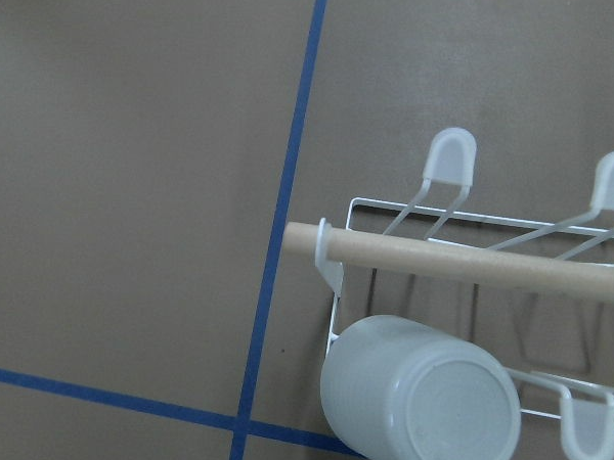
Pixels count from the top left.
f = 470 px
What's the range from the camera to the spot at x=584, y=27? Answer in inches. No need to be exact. 15 inches.
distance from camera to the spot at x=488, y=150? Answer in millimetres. 364 millimetres.
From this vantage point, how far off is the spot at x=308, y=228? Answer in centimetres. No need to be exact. 19 centimetres.
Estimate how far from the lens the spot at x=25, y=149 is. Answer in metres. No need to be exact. 0.42 metres.
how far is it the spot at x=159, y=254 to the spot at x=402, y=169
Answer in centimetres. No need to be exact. 20 centimetres.
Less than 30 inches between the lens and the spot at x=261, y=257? Yes.
